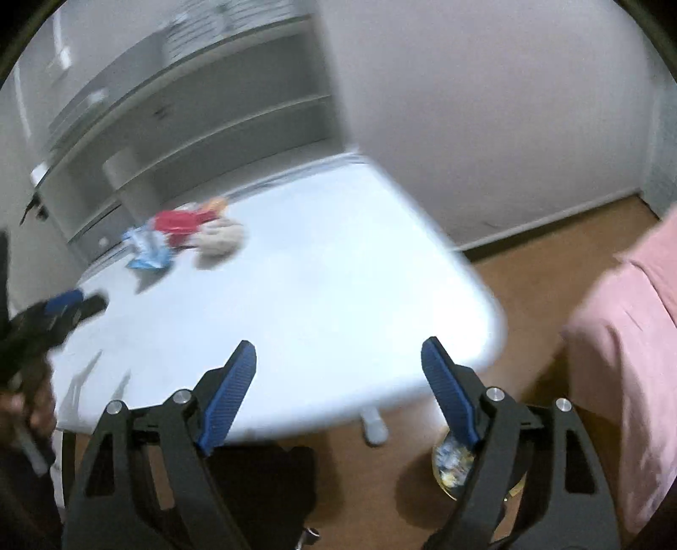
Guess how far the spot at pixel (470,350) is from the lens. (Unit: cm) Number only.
17.3
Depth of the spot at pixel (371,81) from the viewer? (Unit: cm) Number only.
51.9
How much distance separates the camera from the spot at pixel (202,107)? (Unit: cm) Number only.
44.4
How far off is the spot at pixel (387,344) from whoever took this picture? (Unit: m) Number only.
0.193
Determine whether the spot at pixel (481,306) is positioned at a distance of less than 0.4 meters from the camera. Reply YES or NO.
YES
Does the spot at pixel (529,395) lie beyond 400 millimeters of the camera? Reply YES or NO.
YES
